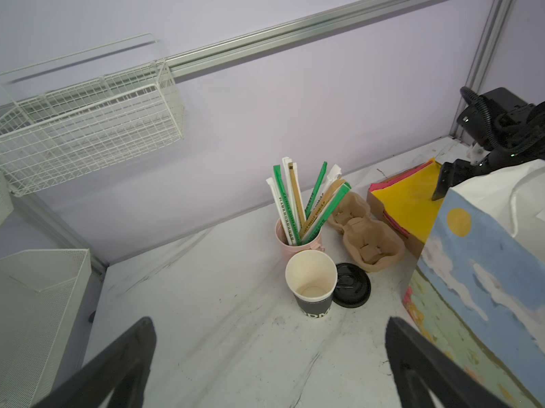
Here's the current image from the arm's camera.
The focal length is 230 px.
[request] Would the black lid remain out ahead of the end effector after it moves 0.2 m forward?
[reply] yes
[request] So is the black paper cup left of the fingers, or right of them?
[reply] That's right.
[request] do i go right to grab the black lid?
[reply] yes
